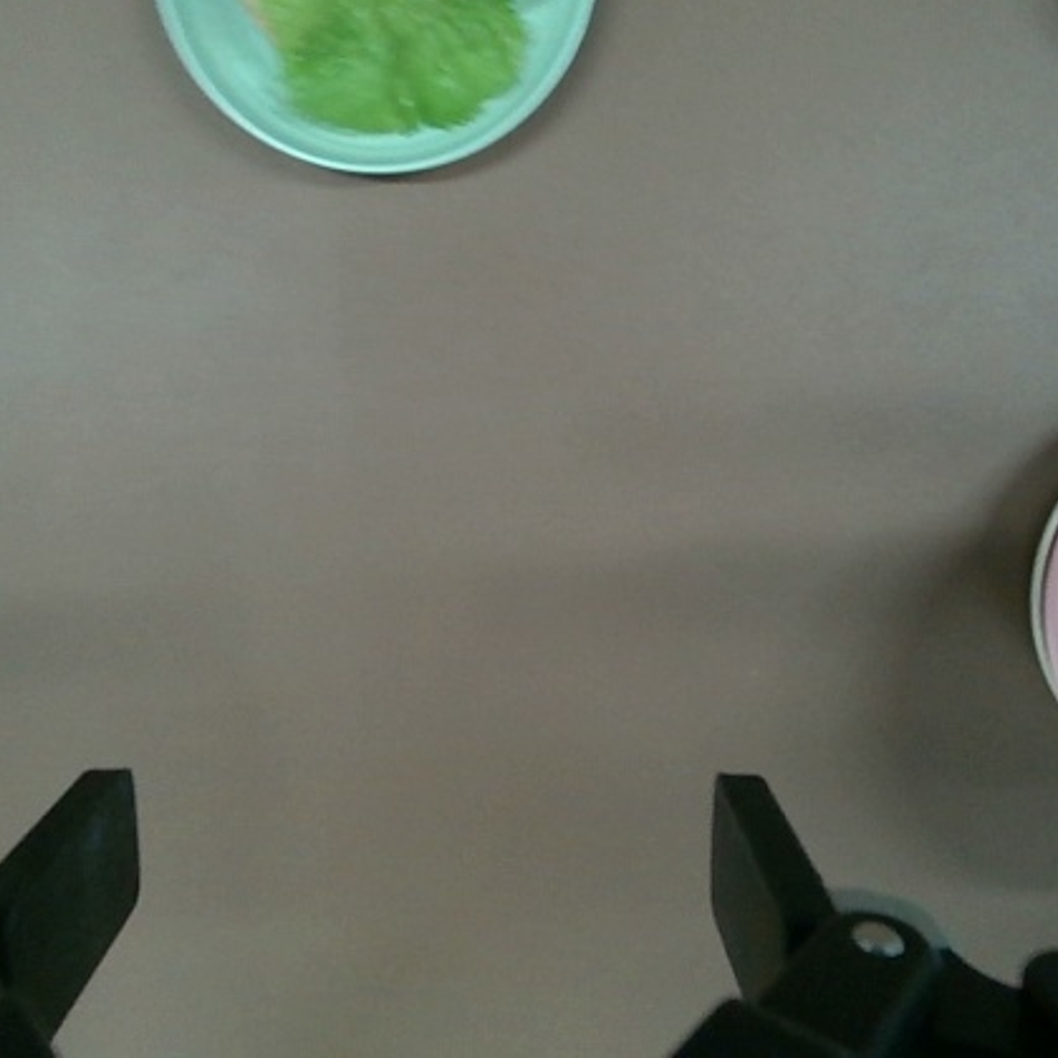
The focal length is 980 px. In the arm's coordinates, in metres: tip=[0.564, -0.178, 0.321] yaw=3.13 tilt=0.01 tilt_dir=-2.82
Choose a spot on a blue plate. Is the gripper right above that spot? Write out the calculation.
Blue plate: pixel (215, 36)
Going straight down, the gripper lands at: (457, 533)
Gap right in the picture ~ -0.105 m
Gap up in the picture ~ 0.235 m
Picture right, in the arm's axes = (cos(yaw), sin(yaw)) = (cos(3.13), sin(3.13)) = (-1.000, 0.012)
Picture up, in the arm's axes = (-sin(yaw), cos(yaw)) = (-0.012, -1.000)
Move = gap right * picture right + gap up * picture up = -0.105 * (-1.000, 0.012) + 0.235 * (-0.012, -1.000) = (0.102, -0.236) m
New position = tip + move = (0.564, -0.178) + (0.102, -0.236) = (0.666, -0.414) m
Length of the move = sqrt(0.102**2 + (-0.236)**2) = 0.257 m
Lined up (within 0.02 m)? 0.257 >= 0.02, so no
